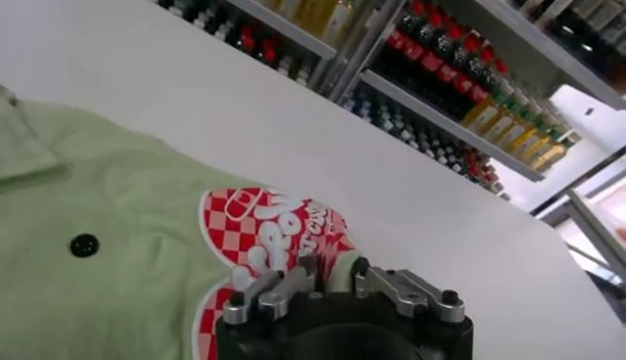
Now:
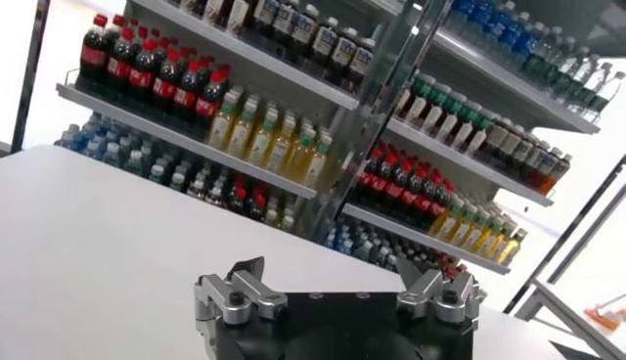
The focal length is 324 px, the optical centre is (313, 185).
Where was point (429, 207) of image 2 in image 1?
[470, 90]
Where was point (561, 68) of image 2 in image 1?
out of view
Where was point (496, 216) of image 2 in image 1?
[549, 114]
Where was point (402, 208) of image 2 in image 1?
[436, 87]
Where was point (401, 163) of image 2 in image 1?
[448, 29]
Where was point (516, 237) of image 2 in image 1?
[565, 142]
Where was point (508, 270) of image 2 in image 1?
[541, 177]
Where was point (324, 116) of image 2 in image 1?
out of view
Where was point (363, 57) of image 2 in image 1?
out of view
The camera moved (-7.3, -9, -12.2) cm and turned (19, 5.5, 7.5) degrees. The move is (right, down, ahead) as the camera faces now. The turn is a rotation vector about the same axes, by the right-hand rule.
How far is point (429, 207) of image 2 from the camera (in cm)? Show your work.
Match in image 1: (470, 90)
Lens distortion: small
Without the rotation = (470, 90) rotated by (-19, -5.5, -7.5) degrees = (421, 185)
Shift in y = 185 − 207 = -22 px
Pixels from centre = 185 − 185 = 0 px
Depth = (focal length × move down − pixels from centre × move ahead) ÷ shift = (324 × (-9) − 0 × (-12.2)) ÷ (-22) = (-2916 − 0) ÷ (-22) = -2916 ÷ (-22) = 132.5 cm
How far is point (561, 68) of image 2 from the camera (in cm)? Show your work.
Match in image 1: out of view, so can't triangulate
Depth ≈ 118.3 cm
